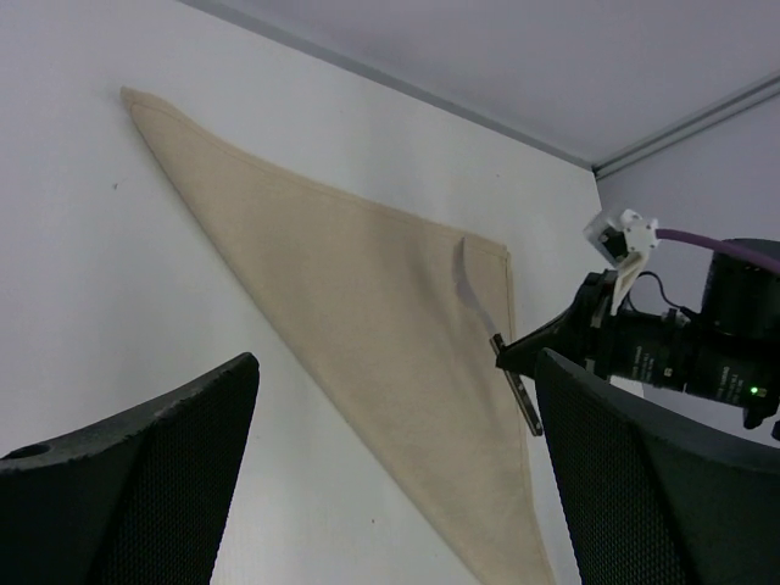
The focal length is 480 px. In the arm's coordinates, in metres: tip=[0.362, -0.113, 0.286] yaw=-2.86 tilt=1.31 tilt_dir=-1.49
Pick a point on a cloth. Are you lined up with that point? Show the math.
Cloth: pixel (345, 273)
Spot straight below the gripper: (175, 430)
Gap right in the image ≈ 0.140 m
Gap up in the image ≈ 0.164 m
Image right, in the arm's axes = (cos(yaw), sin(yaw)) = (cos(-2.86), sin(-2.86)) = (-0.961, -0.278)
Image up, in the arm's axes = (-sin(yaw), cos(yaw)) = (0.278, -0.961)
Move = gap right × image right + gap up × image up = 0.140 × (-0.961, -0.278) + 0.164 × (0.278, -0.961) = (-0.089, -0.197) m
Target = tip + move = (0.362, -0.113) + (-0.089, -0.197) = (0.273, -0.310) m
Distance to move = √((-0.089)² + (-0.197)²) = 0.216 m
Lined up (within 0.02 m)? 0.216 ≥ 0.02, so no
